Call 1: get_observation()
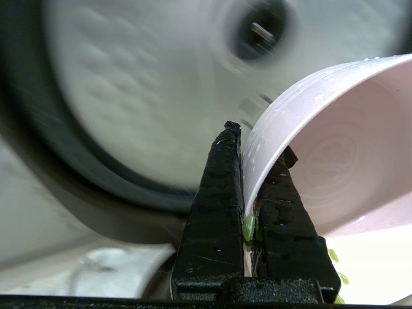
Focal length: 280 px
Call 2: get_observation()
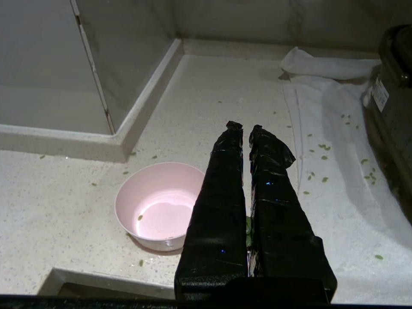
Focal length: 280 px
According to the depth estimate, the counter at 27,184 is 41.4 centimetres from the camera.
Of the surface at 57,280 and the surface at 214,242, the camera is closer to the surface at 214,242.
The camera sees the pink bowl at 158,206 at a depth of 37.4 centimetres.
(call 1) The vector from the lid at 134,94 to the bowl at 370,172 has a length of 14.3 centimetres.
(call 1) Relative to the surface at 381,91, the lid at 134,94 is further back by 2.5 centimetres.
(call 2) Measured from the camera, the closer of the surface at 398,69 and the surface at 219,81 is the surface at 398,69.
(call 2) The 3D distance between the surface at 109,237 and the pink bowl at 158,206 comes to 7.0 centimetres.
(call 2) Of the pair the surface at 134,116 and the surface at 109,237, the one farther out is the surface at 134,116.
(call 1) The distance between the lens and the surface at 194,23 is 14.7 centimetres.
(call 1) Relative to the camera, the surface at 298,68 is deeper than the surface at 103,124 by 2.6 centimetres.
